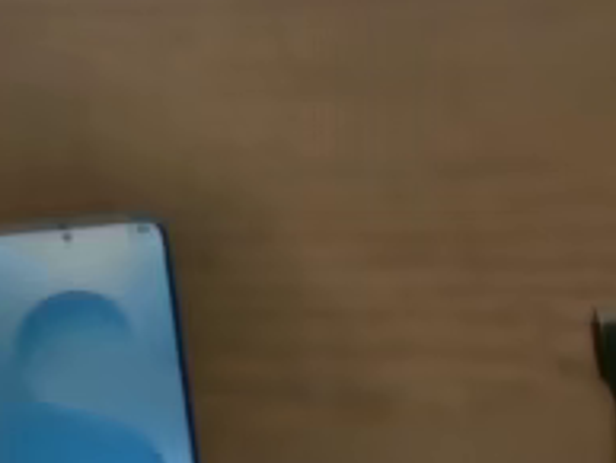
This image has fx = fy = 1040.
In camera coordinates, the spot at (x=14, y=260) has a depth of 370 millimetres.
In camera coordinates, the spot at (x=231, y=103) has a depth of 430 millimetres.
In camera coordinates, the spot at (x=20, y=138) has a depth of 405 millimetres.
